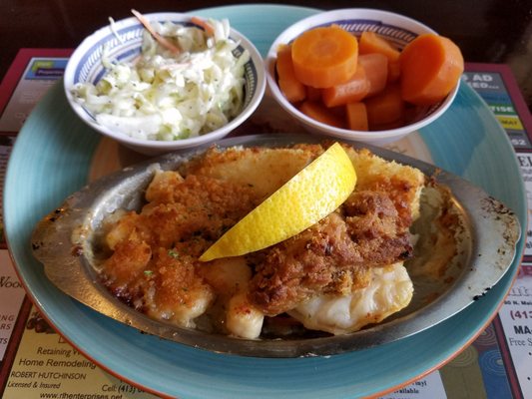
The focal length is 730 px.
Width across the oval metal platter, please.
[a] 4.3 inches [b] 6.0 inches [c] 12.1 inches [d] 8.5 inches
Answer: [a]
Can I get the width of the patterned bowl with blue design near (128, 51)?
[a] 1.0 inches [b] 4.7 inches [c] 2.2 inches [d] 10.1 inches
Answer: [b]
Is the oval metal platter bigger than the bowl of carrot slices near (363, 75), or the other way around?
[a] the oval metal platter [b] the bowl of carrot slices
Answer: [a]
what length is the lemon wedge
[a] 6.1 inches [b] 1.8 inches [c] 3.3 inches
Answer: [c]
